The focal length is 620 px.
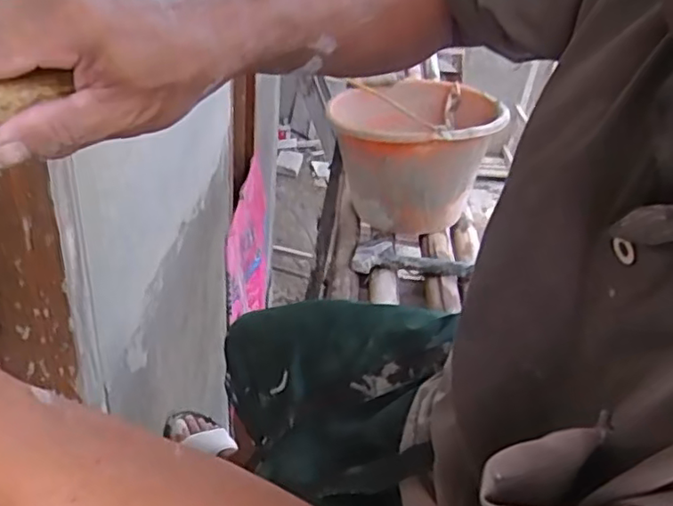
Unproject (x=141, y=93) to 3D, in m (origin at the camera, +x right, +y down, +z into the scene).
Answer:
(-0.086, -0.071, 0.274)

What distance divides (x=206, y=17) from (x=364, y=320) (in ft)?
1.29

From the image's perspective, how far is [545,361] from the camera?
313 mm

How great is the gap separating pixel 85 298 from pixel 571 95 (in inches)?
21.40

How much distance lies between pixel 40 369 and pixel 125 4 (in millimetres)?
508

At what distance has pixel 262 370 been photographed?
694 millimetres

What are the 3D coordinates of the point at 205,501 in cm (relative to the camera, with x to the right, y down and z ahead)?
(-4.7, 8.9, 22.1)

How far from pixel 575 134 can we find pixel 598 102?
0.02 meters

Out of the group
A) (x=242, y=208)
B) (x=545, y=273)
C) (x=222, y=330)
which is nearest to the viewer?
(x=545, y=273)

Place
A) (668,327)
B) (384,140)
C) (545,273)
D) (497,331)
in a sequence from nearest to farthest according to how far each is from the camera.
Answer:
(668,327)
(545,273)
(497,331)
(384,140)

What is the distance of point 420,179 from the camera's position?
95.1 centimetres

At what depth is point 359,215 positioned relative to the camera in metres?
1.03

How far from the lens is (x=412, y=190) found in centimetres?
95.2

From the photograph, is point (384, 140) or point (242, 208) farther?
point (242, 208)

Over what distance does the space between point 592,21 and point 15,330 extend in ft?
1.96

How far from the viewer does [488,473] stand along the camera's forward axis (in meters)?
0.25

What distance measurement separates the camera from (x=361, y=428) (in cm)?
54.9

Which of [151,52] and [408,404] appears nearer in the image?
[151,52]

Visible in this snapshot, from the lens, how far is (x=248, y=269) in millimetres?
2047

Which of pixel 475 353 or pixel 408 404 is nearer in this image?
pixel 475 353

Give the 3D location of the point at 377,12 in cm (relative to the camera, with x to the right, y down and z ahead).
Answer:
(2.3, -13.9, 35.9)

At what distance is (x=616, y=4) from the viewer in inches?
10.88

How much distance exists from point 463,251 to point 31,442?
0.85 metres
